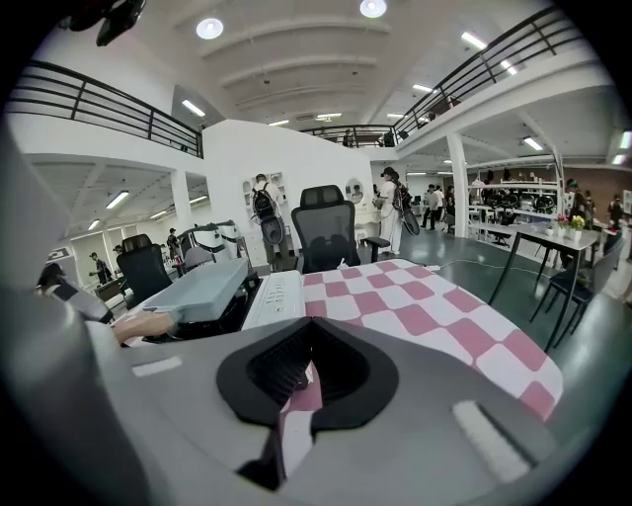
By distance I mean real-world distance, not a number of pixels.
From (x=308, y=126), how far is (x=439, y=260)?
7941 millimetres

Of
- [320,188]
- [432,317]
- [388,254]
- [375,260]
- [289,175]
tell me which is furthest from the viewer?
[289,175]

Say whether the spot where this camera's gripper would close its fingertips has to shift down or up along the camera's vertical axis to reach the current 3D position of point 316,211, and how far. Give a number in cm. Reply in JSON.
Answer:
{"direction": "up", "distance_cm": 34.7}

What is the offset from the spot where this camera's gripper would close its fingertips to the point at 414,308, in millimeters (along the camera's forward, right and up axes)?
(172, 225, -81)

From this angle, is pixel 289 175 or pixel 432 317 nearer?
pixel 432 317

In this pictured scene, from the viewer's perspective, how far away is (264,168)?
3.025m

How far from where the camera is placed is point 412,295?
0.325 metres

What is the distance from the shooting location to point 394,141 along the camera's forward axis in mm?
4163

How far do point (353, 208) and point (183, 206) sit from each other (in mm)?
3274

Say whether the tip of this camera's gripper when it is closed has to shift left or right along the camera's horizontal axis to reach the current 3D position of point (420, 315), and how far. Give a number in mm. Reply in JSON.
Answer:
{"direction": "right", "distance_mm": 224}

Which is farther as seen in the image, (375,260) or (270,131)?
(270,131)

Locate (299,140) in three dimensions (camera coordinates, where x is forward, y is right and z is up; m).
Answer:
(2.926, -0.338, 2.405)

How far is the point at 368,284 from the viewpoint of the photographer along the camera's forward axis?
16.62 inches

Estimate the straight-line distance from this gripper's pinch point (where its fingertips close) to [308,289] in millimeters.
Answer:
357

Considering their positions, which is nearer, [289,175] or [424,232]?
[289,175]

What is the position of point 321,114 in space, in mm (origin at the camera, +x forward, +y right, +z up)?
(5859, 325, 6552)

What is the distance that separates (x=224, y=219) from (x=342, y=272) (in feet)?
12.080

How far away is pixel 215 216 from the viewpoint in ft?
10.856

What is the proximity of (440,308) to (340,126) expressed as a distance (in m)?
5.717

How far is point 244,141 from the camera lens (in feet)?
9.472

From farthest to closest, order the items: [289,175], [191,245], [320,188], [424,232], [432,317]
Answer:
[424,232] > [289,175] > [191,245] > [320,188] > [432,317]

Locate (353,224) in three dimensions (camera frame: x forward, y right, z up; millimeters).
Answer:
(1200, 315, 191)

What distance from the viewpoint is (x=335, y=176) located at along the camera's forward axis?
313.7cm

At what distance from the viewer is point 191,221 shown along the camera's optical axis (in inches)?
101.46

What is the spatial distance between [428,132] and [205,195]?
7.220 meters

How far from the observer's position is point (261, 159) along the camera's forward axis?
9.782 feet

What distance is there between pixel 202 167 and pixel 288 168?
7.506 ft
